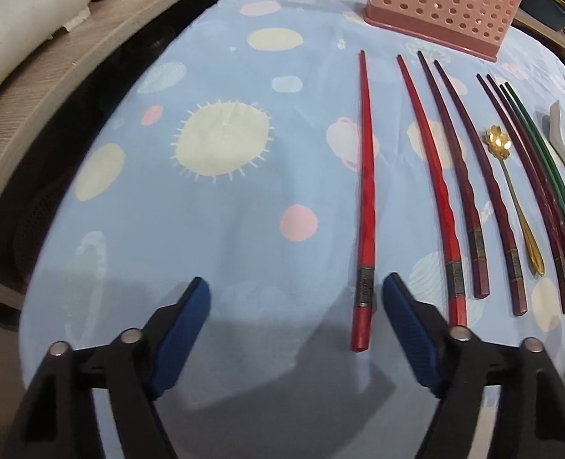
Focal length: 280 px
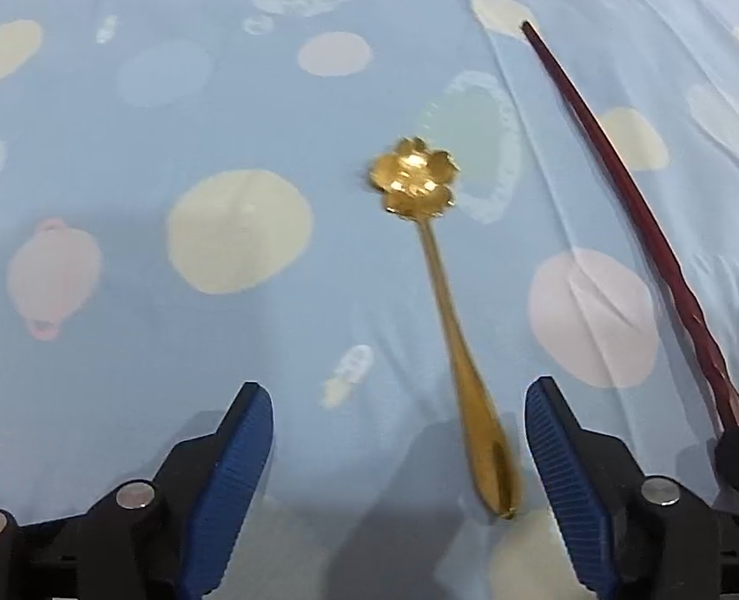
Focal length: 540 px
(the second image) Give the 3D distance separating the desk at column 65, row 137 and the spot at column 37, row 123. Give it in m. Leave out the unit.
0.020
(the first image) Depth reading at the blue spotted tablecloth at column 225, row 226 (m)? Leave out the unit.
0.142
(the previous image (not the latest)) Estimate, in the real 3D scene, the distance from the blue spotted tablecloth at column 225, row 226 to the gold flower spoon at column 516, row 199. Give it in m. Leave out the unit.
0.193
